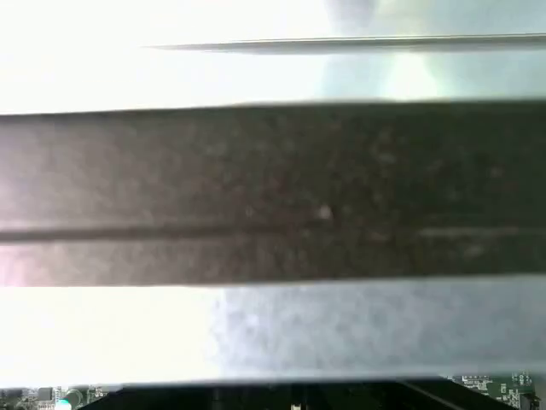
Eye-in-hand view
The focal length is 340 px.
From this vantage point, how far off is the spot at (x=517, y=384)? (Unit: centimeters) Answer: Approximately 16.9 cm.
